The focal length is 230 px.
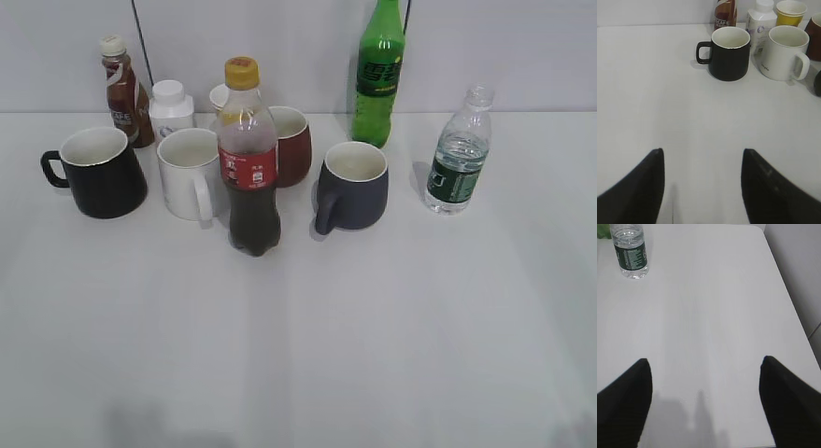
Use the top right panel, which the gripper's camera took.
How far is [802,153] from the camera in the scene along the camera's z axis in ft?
1.28

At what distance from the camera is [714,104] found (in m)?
0.46

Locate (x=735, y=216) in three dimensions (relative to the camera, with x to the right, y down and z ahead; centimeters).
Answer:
(3.6, 14.3, 32.3)

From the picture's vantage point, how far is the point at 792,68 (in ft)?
1.57

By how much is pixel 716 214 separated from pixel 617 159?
7.09 inches

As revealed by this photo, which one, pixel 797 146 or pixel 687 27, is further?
pixel 687 27

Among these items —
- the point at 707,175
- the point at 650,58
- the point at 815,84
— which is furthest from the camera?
the point at 650,58

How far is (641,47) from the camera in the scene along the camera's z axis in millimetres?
586

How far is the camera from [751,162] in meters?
0.10

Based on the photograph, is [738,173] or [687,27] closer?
[738,173]

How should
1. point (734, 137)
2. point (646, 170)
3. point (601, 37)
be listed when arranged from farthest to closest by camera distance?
point (601, 37) > point (734, 137) > point (646, 170)

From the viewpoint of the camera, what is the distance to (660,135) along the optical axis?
0.41 m

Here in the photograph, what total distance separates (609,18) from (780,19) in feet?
1.53

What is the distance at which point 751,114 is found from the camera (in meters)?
0.44

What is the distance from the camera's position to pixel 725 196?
0.34 metres

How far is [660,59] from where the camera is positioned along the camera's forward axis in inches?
21.76

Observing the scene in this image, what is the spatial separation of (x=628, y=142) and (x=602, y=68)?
9.07 inches

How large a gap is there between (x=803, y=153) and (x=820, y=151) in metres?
0.03

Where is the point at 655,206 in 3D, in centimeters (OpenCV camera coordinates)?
(-2.4, 4.1, 10.2)

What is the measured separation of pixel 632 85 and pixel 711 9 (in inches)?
12.85

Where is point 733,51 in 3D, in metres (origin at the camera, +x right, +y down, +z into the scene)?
(0.049, -0.119, 0.452)

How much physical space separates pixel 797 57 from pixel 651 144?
321mm

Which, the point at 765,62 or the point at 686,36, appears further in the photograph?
the point at 686,36
